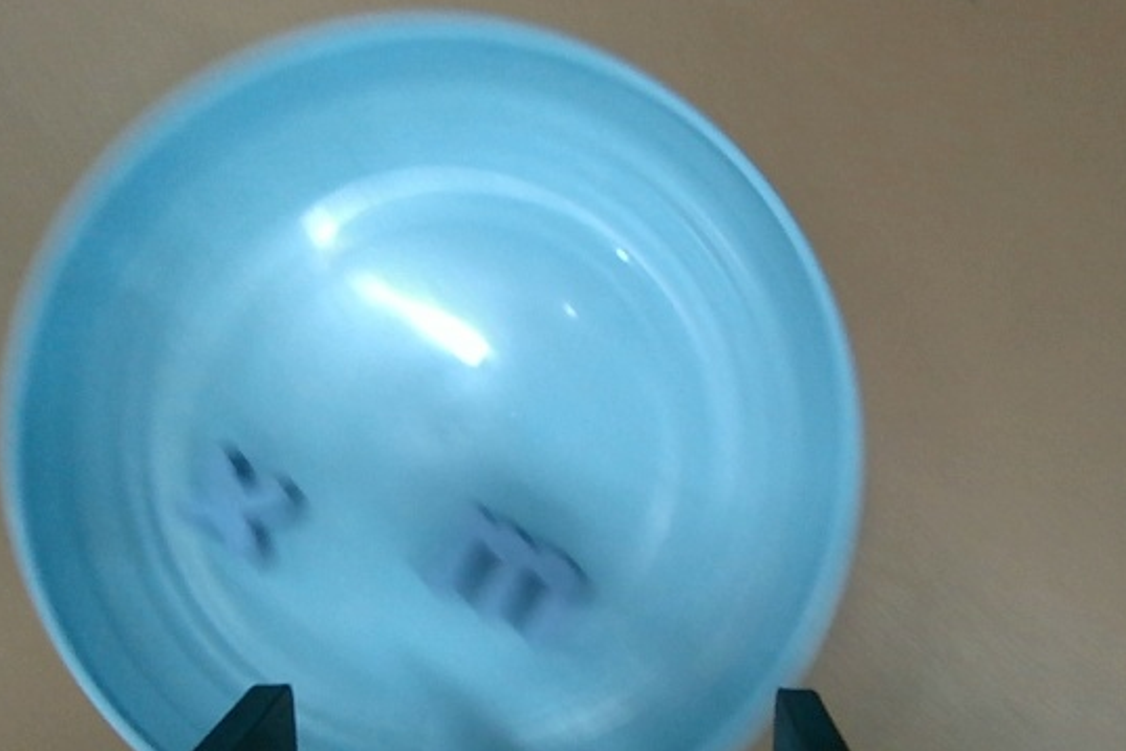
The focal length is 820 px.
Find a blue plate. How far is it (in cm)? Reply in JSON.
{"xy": [747, 271], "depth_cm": 20.2}
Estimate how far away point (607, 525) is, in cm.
21.2
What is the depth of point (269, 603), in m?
0.210
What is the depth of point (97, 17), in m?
0.212
